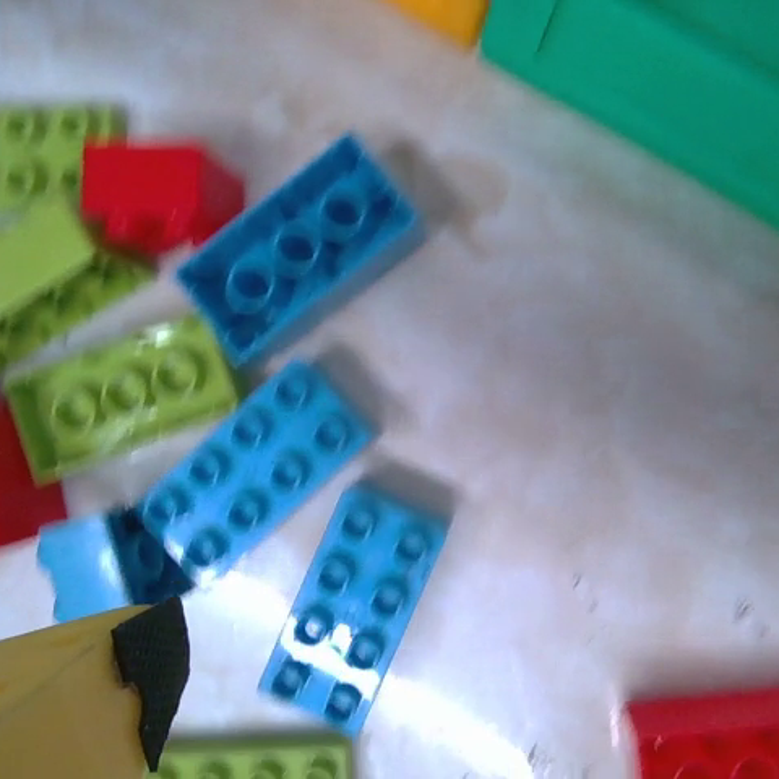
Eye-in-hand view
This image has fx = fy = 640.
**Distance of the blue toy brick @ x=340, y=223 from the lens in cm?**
18 centimeters

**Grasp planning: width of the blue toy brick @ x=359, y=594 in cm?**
3 centimeters

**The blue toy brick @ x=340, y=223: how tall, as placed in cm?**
2 centimeters

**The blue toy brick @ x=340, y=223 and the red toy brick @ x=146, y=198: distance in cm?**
5 centimeters

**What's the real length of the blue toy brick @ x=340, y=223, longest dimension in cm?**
6 centimeters

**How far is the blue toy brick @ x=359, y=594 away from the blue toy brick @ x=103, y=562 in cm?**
7 centimeters

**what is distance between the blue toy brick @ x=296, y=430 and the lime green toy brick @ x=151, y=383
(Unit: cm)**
5 centimeters

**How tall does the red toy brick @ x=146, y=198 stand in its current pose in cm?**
3 centimeters

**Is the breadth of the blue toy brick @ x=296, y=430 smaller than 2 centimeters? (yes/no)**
no

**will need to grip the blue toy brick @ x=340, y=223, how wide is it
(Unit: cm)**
3 centimeters

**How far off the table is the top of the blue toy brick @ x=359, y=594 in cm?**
2 centimeters

